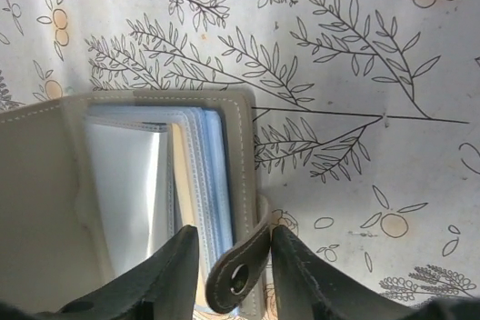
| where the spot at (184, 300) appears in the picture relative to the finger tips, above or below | below |
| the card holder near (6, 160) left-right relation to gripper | left |
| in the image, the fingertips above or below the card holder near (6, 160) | below |
